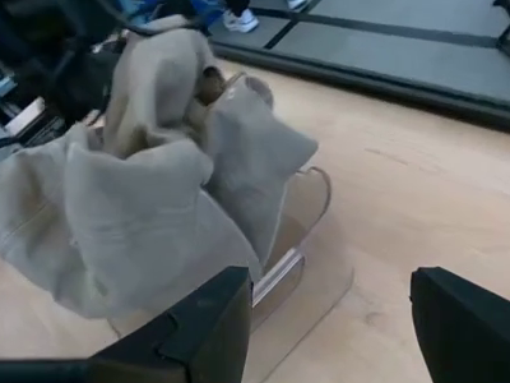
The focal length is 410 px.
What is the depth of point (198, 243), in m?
0.25
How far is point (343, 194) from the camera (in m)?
0.38
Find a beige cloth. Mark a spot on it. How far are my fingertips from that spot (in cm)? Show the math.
Where the fingertips would meet: pixel (334, 276), depth ≈ 10.9 cm
Beige cloth: pixel (120, 217), depth ≈ 21.3 cm
Forward = object depth − fingertip depth = 21.3 − 10.9 = 10.4 cm
Right of the fingertips ≈ -10.1 cm
Down from the fingertips ≈ -1.3 cm
Distance = √(forward² + right² + down²) = √(10.4² + (-10.1)² + (-1.3)²) = 14.6 cm
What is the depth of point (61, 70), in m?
0.37
